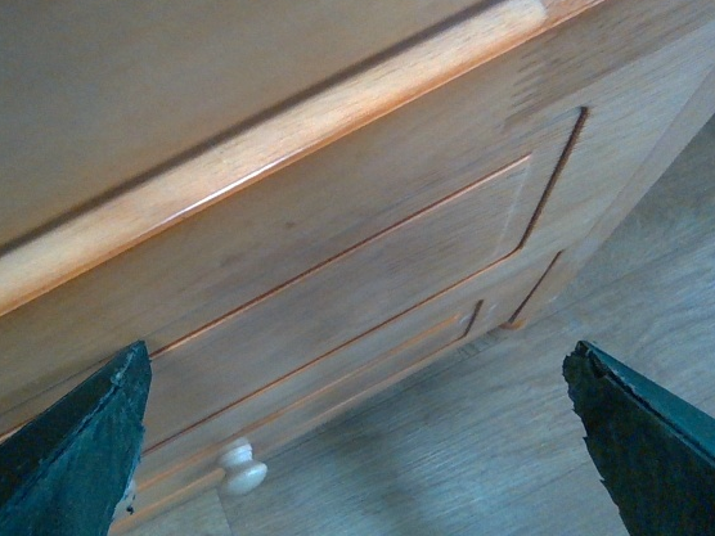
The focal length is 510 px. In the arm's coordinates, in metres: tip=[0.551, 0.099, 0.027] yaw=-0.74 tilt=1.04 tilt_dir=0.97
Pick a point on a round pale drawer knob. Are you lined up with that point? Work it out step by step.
Round pale drawer knob: at (246, 472)
Going straight down, the gripper lands at: (416, 472)
Offset right in the picture ≈ -0.078 m
Offset up in the picture ≈ -0.011 m
Picture right, in the arm's axes = (cos(yaw), sin(yaw)) = (cos(-0.74), sin(-0.74)) = (0.738, -0.674)
Picture up, in the arm's axes = (-sin(yaw), cos(yaw)) = (0.674, 0.738)
Move = offset right · picture right + offset up · picture up = -0.078 · (0.738, -0.674) + (-0.011) · (0.674, 0.738) = (-0.065, 0.044) m
Target = tip + move = (0.551, 0.099) + (-0.065, 0.044) = (0.486, 0.143) m
Distance to move = √((-0.065)² + 0.044²) = 0.078 m
Lined up (within 0.02 m)? 0.078 ≥ 0.02, so no
